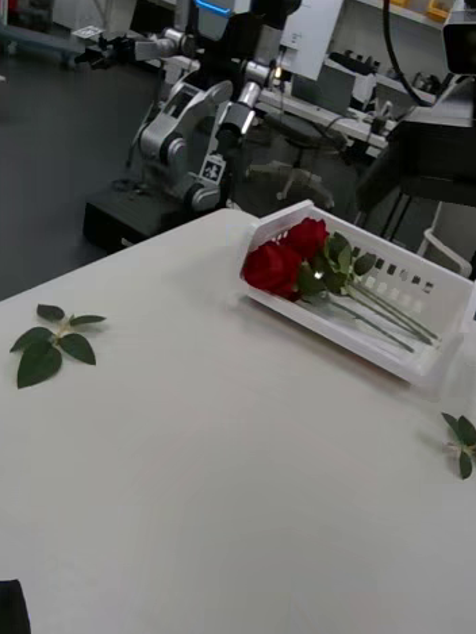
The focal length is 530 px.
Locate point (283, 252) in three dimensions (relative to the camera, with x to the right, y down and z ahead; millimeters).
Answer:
(71, -101, 832)

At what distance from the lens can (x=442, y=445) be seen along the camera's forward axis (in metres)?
0.69

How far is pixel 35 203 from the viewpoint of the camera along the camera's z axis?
2.74 metres

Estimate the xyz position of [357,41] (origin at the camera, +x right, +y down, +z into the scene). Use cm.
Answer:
(114.5, -264.2, 506.6)

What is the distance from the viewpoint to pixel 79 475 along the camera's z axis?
50.2 centimetres

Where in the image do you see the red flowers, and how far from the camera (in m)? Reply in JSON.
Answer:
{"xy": [287, 262], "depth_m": 0.825}

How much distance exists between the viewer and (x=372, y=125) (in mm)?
2882

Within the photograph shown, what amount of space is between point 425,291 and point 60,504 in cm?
73.7

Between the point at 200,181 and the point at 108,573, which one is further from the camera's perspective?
the point at 200,181

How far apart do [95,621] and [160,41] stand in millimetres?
2300

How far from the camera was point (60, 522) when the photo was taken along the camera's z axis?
0.46 metres

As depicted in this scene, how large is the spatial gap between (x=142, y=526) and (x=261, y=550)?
0.365 feet

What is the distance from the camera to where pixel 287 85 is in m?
3.13

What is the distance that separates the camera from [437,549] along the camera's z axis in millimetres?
536

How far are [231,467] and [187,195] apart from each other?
2040 mm

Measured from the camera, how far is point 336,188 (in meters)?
4.10

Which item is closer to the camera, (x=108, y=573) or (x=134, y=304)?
(x=108, y=573)

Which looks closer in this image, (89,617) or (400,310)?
(89,617)
